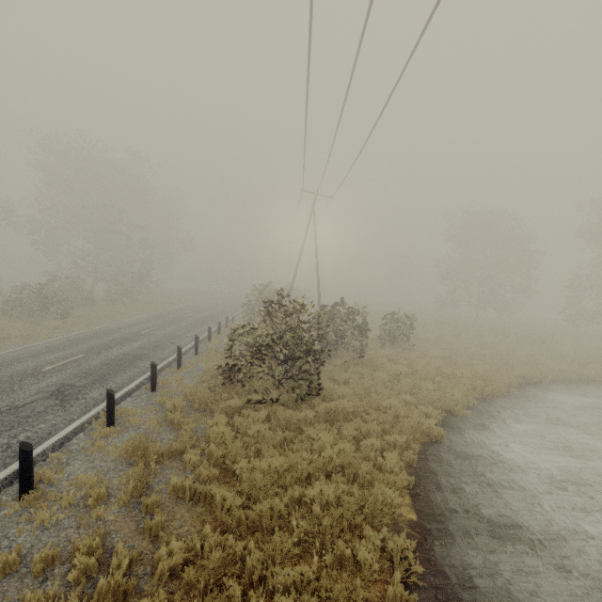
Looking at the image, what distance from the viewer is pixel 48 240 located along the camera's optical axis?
30.9m

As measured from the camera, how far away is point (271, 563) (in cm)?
441

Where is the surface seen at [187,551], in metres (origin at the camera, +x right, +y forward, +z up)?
(-1.74, 4.63, -3.86)

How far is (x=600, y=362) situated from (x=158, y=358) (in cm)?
2440

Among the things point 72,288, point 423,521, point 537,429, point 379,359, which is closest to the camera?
point 423,521

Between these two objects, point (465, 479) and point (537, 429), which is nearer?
point (465, 479)

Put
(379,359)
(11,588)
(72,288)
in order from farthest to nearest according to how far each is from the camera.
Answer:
(72,288), (379,359), (11,588)

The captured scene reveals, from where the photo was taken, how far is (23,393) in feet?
29.9

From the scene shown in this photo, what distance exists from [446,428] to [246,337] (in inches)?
281

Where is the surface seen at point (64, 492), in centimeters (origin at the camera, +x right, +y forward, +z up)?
(-423, 538, -342)

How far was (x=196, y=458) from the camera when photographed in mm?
6531

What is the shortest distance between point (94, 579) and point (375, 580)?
3.98 m

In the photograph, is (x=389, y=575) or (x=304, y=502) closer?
(x=389, y=575)

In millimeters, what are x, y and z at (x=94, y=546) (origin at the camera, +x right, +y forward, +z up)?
(-3004, 4379, -3565)

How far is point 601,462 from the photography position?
844cm

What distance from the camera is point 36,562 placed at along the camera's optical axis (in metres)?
4.14

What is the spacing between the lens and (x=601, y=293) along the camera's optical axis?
27.5m

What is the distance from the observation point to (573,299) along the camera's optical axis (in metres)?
29.1

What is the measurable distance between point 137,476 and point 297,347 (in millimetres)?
5514

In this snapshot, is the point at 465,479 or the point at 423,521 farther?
the point at 465,479

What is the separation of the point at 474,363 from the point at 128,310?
2951 cm

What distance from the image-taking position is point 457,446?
8602 mm
